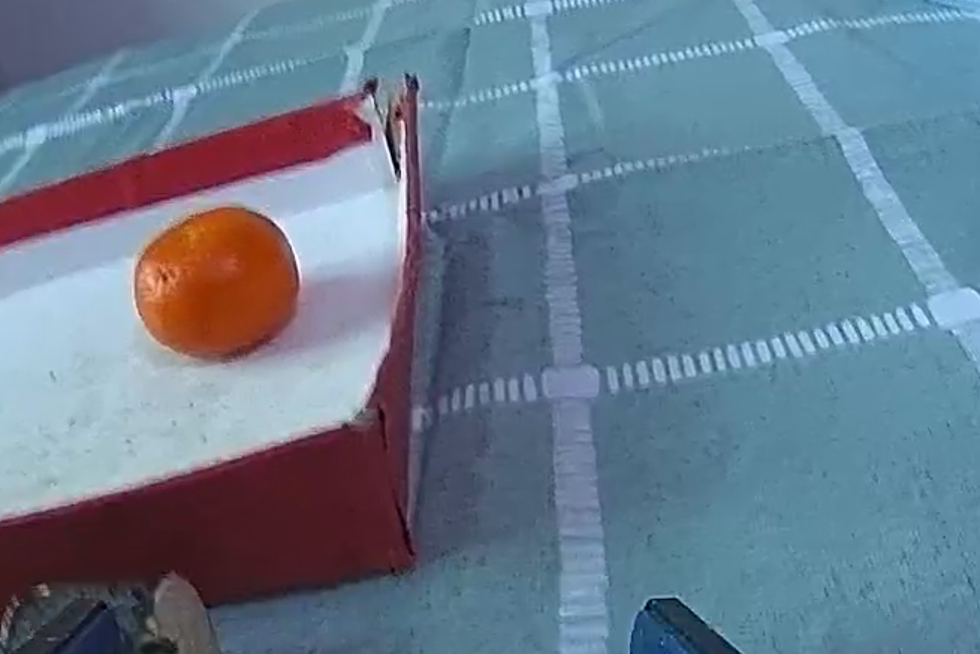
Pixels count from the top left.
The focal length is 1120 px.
Input: Width of the orange @ <219, 277> please. Tell me briefly.
Output: Approximately 4.4 centimetres.
Input: please estimate depth for the orange @ <219, 277>
Tell me briefly.
Output: Roughly 28.8 centimetres from the viewpoint.
